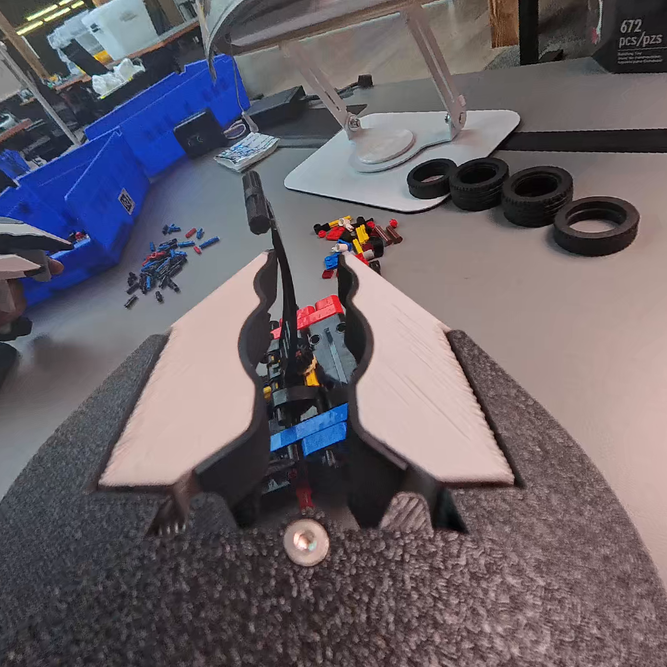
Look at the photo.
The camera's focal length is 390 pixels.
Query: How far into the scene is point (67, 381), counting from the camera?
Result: 356 mm
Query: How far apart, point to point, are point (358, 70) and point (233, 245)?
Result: 3215 mm
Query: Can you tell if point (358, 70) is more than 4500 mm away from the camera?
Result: No
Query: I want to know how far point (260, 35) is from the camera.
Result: 317 mm
